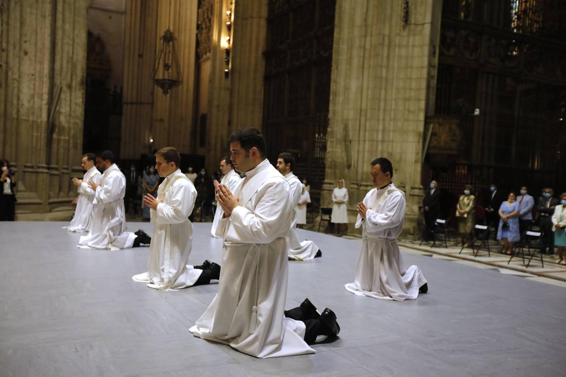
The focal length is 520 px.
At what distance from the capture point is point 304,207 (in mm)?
14172

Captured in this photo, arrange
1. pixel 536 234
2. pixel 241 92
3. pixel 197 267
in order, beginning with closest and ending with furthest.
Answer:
1. pixel 197 267
2. pixel 536 234
3. pixel 241 92

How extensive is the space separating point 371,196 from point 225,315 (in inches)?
125

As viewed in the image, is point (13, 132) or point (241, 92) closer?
point (13, 132)

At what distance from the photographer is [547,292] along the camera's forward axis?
7434mm

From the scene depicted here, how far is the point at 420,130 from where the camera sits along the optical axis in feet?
45.9

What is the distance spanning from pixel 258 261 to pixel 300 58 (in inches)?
619

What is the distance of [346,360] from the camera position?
412 centimetres

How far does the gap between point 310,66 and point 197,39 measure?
911 centimetres

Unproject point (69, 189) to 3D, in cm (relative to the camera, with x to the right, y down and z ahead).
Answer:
(-594, 3, 1447)

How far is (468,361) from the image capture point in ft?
13.9

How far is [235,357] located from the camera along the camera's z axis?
4012 mm

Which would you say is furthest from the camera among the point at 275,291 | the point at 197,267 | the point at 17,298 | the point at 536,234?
the point at 536,234

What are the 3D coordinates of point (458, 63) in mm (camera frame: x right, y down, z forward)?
(5189, -3701, 15359)

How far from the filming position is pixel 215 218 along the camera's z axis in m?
11.4

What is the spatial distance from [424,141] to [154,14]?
1837cm

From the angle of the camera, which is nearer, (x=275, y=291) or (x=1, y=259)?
(x=275, y=291)

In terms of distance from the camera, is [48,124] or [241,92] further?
[241,92]

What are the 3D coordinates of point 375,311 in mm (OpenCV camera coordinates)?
(1024, 1357, 5727)

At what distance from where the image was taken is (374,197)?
6695mm

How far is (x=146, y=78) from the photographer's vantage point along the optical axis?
1043 inches

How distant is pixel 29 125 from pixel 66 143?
109 centimetres

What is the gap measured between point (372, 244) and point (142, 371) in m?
3.69
